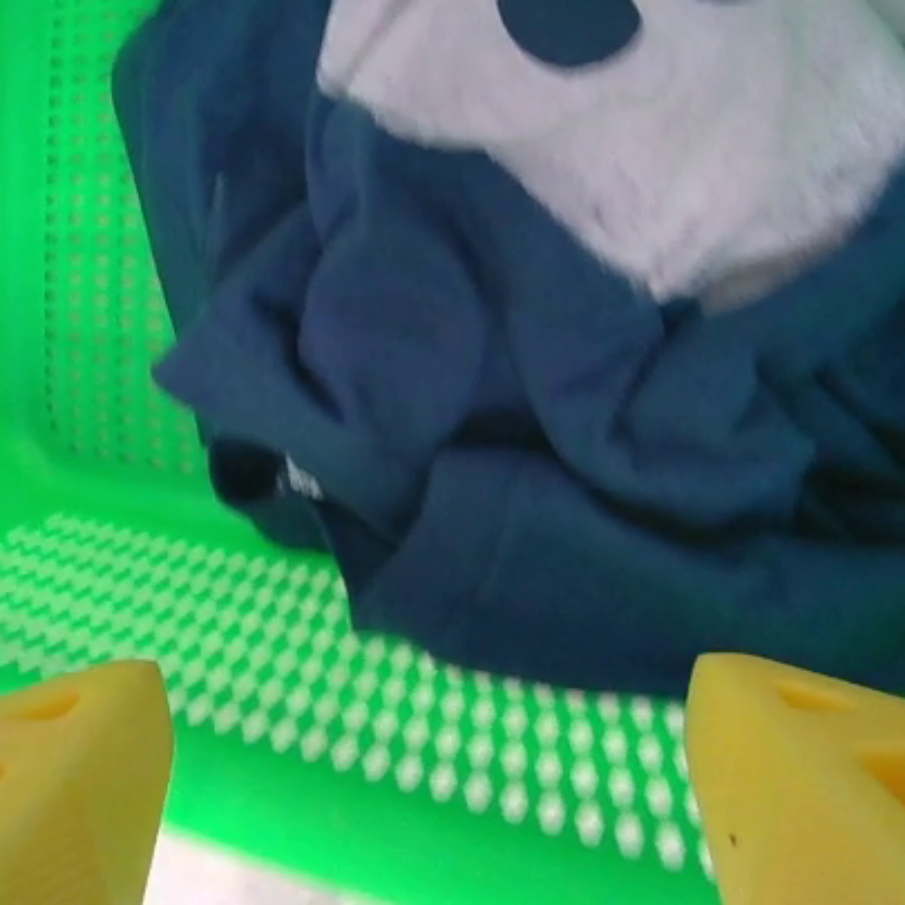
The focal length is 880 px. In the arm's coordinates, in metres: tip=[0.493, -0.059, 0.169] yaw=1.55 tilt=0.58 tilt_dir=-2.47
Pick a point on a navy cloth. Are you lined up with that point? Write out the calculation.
Navy cloth: at (566, 479)
Going straight down, the gripper lands at: (604, 527)
Offset right in the picture ~ -0.008 m
Offset up in the picture ~ 0.010 m
Picture right, in the arm's axes = (cos(yaw), sin(yaw)) = (cos(1.55), sin(1.55)) = (0.021, 1.000)
Picture up, in the arm's axes = (-sin(yaw), cos(yaw)) = (-1.000, 0.021)
Move = offset right * picture right + offset up * picture up = -0.008 * (0.021, 1.000) + 0.010 * (-1.000, 0.021) = (-0.010, -0.008) m
Goal = tip + move = (0.493, -0.059) + (-0.010, -0.008) = (0.483, -0.067) m
Distance to move = sqrt((-0.010)**2 + (-0.008)**2) = 0.013 m
Lined up (within 0.02 m)? 0.013 < 0.02, so yes
